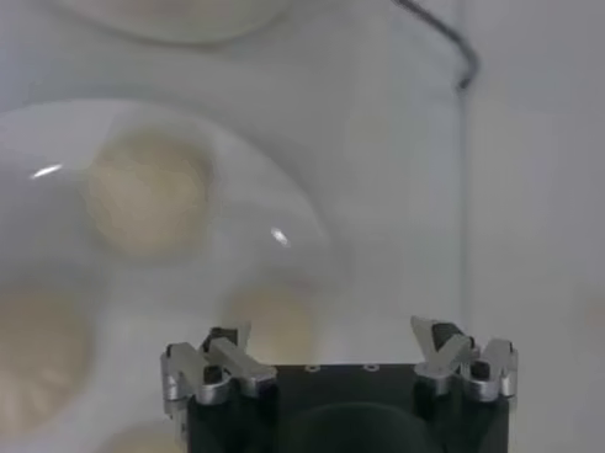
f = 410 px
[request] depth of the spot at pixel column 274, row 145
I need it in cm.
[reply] Roughly 36.1 cm.
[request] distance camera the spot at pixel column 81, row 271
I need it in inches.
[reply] Roughly 11.0 in.
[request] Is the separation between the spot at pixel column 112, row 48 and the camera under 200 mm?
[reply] No.
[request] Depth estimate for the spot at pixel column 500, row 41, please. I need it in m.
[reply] Roughly 0.428 m.
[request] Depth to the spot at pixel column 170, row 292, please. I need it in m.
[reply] Roughly 0.303 m.
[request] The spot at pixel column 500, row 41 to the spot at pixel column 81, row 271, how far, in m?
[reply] Roughly 0.453 m.
